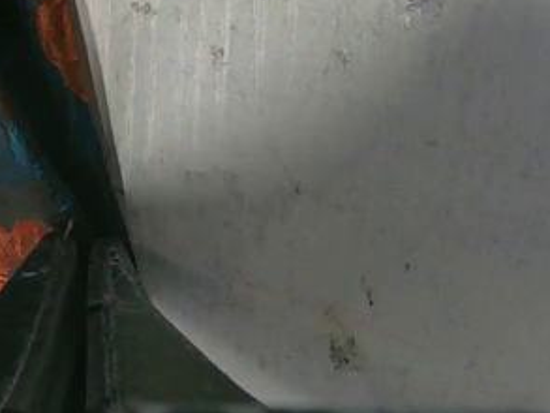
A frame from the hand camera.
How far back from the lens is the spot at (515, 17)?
108 millimeters
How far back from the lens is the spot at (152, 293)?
150 millimeters
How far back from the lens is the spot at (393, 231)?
125 millimeters
